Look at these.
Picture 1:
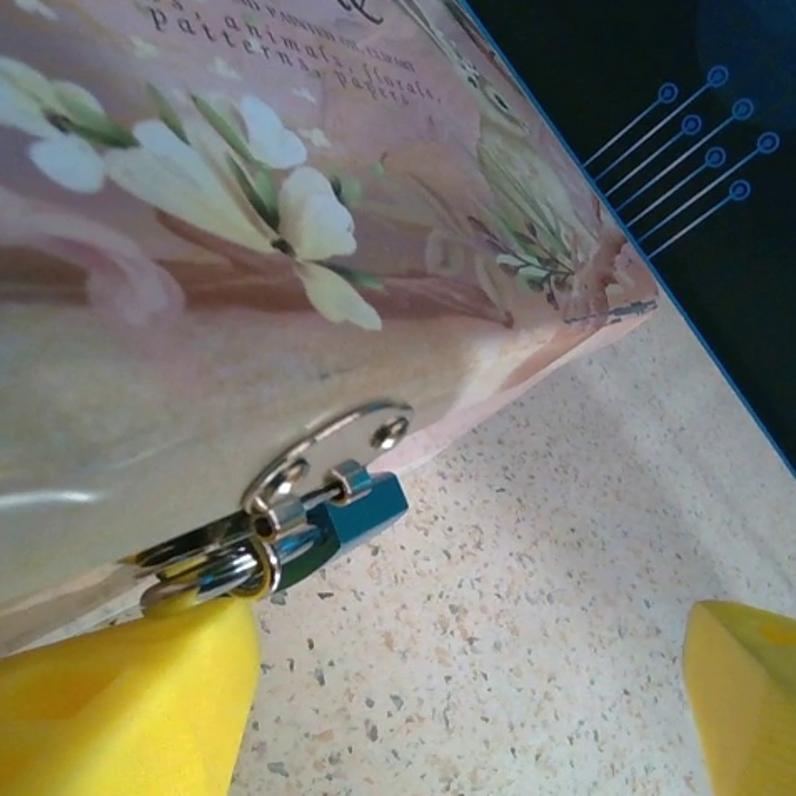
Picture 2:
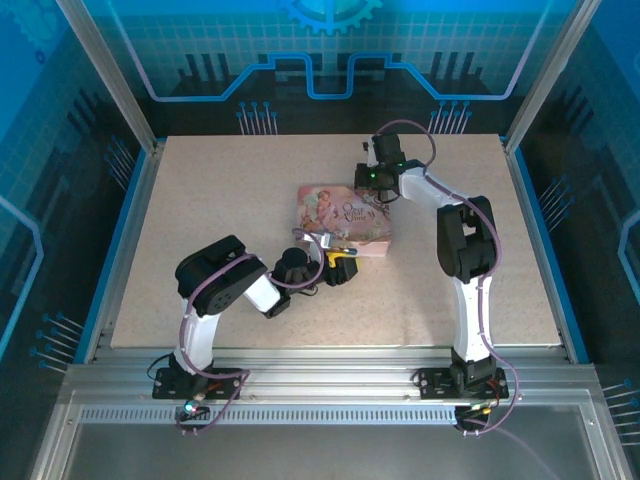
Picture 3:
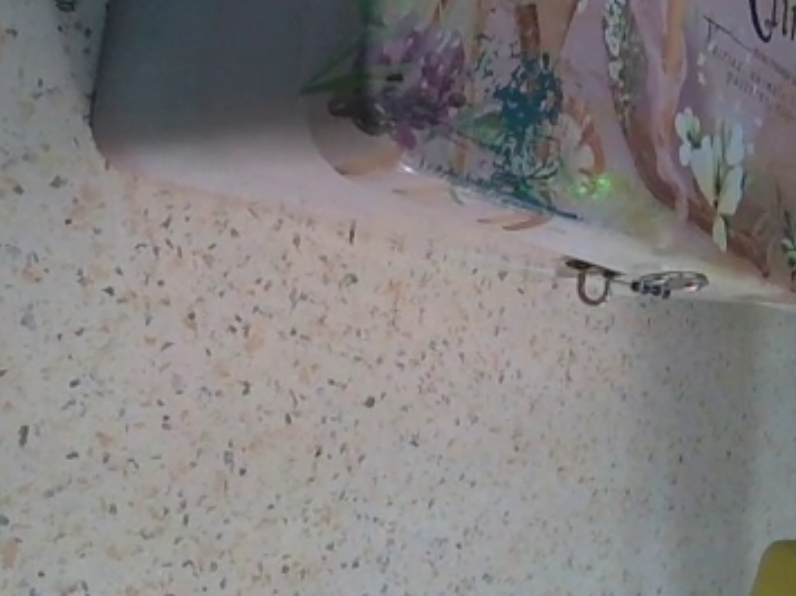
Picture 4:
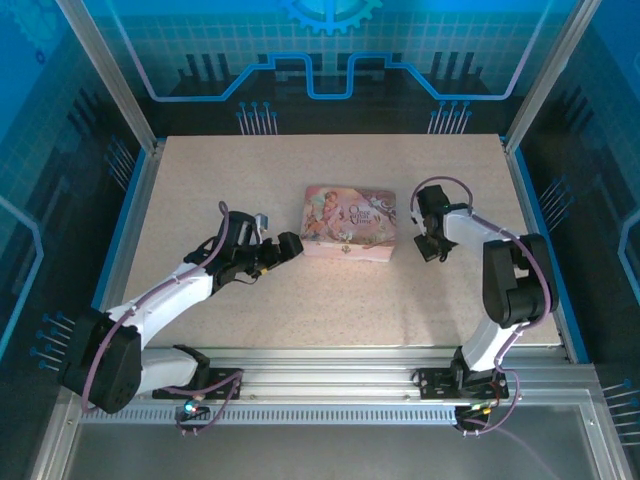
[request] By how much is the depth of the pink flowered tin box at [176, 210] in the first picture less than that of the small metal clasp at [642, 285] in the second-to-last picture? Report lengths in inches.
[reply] 5.5 inches
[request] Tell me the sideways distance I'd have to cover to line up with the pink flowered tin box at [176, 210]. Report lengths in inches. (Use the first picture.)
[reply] left 1.3 inches
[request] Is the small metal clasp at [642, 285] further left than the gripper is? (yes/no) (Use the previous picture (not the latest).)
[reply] no
